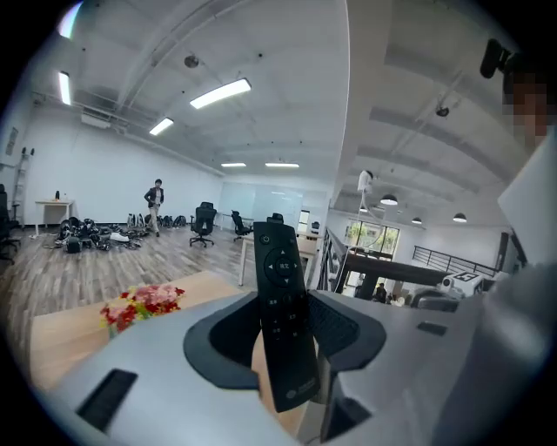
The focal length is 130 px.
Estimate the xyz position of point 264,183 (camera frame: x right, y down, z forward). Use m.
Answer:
(-0.690, -1.782, 5.370)

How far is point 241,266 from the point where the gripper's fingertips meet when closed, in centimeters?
182.9

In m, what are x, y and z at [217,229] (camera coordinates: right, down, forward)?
(-2.760, 0.172, 5.406)

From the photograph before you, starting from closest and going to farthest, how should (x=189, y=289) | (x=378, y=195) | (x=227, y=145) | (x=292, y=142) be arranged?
(x=189, y=289) < (x=292, y=142) < (x=227, y=145) < (x=378, y=195)

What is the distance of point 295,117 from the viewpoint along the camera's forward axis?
271.9cm

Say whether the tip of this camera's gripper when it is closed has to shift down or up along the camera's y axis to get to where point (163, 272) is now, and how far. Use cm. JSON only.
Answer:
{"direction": "down", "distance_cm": 65.1}

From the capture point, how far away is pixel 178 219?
14.661 feet

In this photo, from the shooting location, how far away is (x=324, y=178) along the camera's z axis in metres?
5.08

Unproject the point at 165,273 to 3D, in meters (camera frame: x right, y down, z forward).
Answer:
(-1.717, 0.712, 1.539)

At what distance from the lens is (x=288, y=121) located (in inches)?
115.59

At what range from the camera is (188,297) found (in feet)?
1.39

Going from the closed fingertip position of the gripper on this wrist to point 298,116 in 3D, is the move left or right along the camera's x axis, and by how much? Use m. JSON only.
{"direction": "right", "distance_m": 0.444}

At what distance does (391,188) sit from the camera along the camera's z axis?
4.67 m

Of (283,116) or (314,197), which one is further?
(314,197)

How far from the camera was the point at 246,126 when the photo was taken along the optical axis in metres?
3.36

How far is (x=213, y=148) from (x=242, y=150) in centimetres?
134.1

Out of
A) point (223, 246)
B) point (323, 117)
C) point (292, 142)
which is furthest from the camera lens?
point (292, 142)

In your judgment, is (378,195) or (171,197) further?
(378,195)

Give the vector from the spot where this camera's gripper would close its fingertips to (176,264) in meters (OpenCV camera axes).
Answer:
(-1.807, 0.617, 1.767)

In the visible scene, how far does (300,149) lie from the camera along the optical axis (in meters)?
4.24

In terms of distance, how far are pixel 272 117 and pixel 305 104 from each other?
981 millimetres

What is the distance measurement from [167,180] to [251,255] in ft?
13.68

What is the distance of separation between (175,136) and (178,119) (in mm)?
702

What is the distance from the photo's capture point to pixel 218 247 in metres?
3.24

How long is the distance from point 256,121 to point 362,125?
323.1cm

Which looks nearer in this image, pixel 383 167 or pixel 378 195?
pixel 383 167

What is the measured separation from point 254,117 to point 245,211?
11.639 ft
